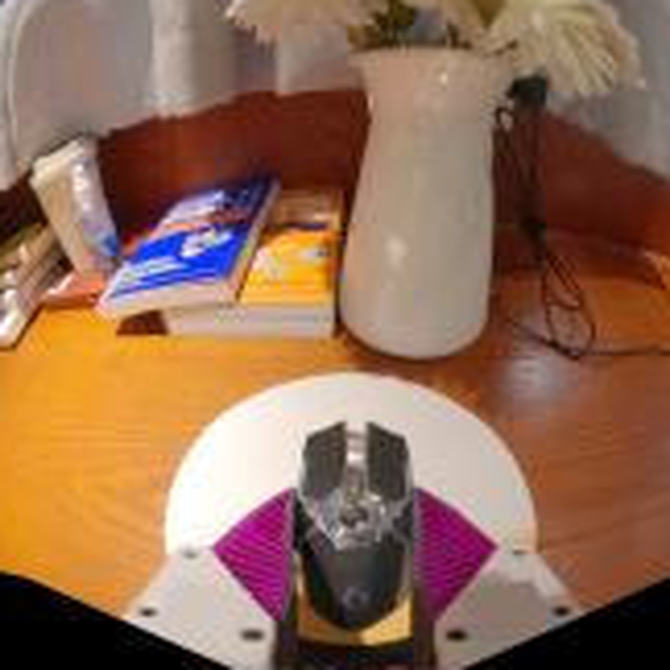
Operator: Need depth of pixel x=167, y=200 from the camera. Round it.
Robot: around 43 centimeters
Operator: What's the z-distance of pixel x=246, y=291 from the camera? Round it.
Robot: around 29 centimeters
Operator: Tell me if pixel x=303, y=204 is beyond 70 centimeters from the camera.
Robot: no
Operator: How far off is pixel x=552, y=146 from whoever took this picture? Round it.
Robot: around 34 centimeters
